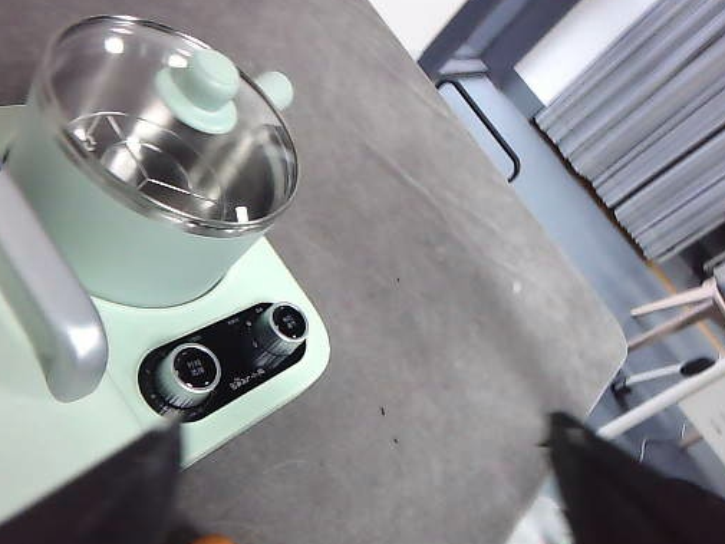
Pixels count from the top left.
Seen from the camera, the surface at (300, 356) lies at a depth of 462 mm.
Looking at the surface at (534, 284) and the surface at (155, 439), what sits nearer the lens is the surface at (155, 439).
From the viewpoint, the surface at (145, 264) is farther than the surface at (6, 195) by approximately 65 mm.
